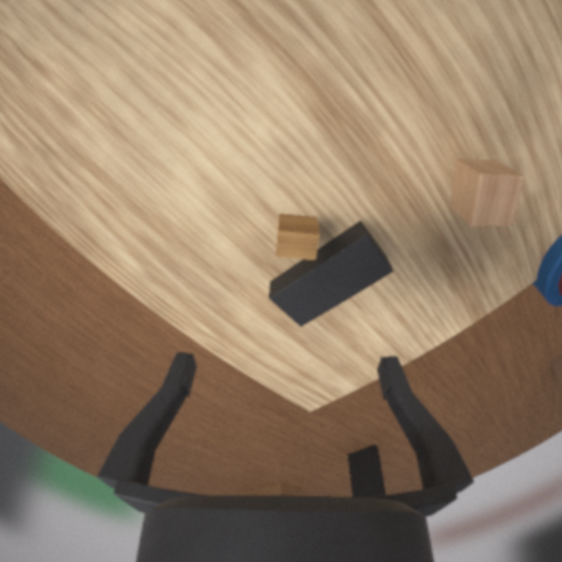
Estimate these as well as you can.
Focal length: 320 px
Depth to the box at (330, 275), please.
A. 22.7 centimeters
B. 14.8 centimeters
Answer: A
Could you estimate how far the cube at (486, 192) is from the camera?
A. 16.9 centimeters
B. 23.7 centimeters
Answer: A
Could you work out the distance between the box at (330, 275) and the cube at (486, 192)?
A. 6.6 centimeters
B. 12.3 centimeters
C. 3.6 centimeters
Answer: B
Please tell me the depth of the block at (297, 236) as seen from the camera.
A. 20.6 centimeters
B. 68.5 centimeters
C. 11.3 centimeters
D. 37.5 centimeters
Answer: A
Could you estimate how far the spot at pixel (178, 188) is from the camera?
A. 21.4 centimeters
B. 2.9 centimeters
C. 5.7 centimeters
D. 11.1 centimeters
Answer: A
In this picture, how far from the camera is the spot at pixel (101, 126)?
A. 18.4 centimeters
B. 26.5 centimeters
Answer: A
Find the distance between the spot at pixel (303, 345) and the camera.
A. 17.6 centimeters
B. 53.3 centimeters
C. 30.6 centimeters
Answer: C
